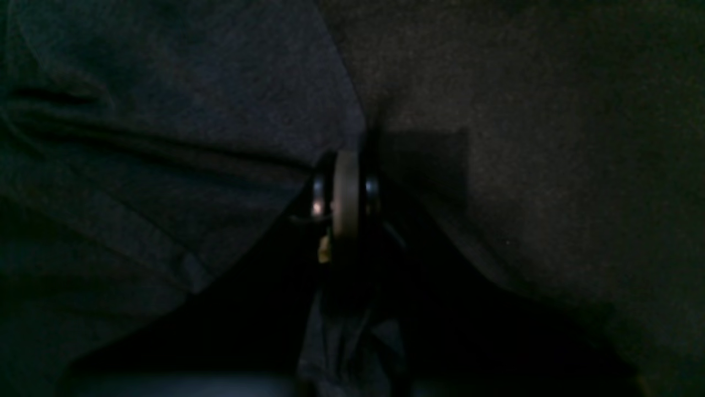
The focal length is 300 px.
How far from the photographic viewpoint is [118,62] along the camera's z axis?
10.8cm

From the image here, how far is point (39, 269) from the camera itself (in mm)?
135

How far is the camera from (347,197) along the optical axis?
8.8 centimetres

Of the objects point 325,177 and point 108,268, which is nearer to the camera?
point 325,177

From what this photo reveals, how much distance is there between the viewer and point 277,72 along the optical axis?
10.6cm

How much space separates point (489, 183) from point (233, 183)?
0.098m

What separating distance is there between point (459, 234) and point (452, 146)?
3.5cm

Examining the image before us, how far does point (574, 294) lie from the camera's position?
0.405 feet

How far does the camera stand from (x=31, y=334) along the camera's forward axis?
14.7cm

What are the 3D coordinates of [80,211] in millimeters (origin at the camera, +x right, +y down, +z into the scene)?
(-111, 5, 122)

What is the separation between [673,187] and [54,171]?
236 mm

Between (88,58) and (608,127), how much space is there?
7.31 inches

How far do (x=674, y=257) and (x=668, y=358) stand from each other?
0.168 feet

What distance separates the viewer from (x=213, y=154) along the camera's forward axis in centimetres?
11.5

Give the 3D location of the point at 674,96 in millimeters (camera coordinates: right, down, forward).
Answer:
(109, -35, 100)

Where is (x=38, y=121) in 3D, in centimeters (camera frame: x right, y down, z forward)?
(-12.0, -3.0, 11.3)

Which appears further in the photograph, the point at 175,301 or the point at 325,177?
the point at 175,301

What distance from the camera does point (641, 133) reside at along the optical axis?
0.341 feet

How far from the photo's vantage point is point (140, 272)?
0.132 meters

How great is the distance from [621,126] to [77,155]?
20.2 centimetres
